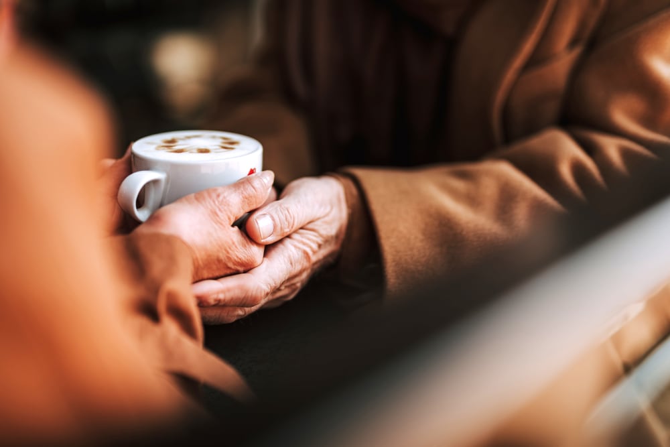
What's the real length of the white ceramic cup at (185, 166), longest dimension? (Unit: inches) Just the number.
4.3
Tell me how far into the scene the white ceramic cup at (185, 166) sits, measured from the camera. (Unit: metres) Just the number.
0.485
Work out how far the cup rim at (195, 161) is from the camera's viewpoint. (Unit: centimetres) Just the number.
48.6
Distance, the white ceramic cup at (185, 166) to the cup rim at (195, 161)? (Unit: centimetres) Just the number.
0.8
